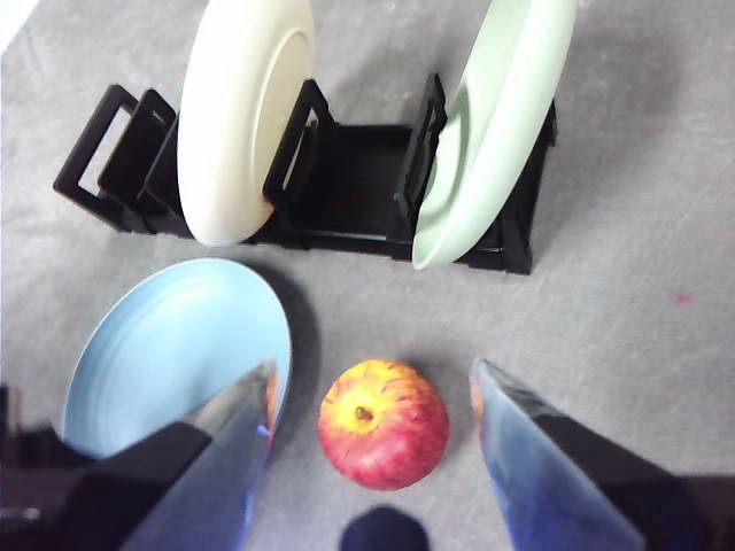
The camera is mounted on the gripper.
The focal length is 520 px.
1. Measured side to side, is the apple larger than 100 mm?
No
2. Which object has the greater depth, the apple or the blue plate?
The blue plate
